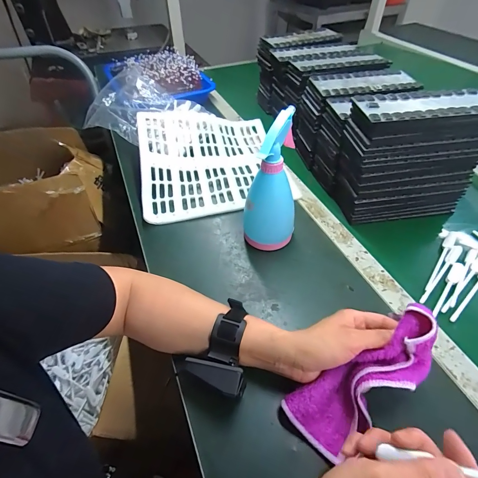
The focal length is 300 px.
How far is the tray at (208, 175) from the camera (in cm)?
64.2
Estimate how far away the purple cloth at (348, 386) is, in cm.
30.8
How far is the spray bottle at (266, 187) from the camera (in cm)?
44.4
